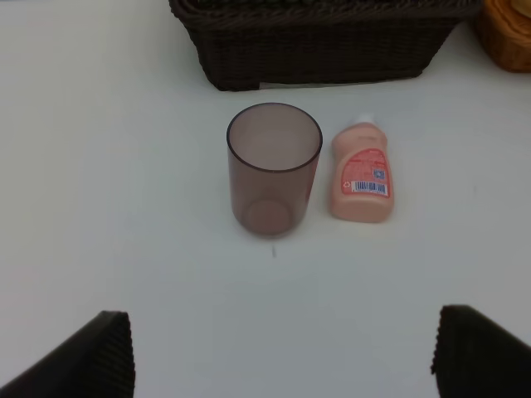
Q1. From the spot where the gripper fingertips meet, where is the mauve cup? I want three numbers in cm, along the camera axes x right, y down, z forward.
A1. (0.0, -7.8, 25.1)

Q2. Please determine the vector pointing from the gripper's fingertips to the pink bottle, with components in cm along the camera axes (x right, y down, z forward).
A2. (7.3, -3.5, 29.0)

